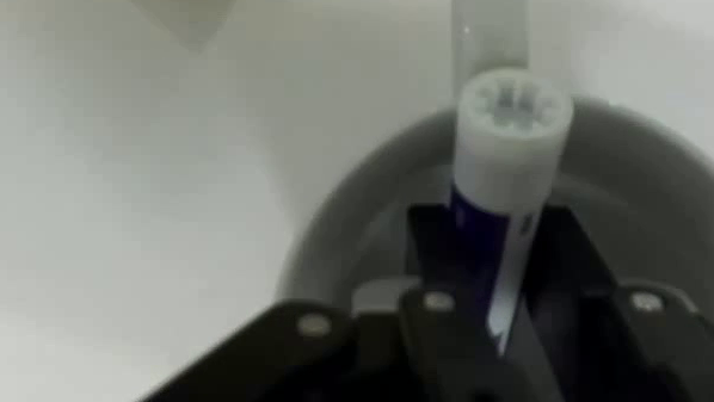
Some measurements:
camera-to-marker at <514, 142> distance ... 140 millimeters
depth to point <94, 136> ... 258 millimeters
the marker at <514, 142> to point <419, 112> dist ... 119 millimeters
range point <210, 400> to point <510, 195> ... 66 millimeters
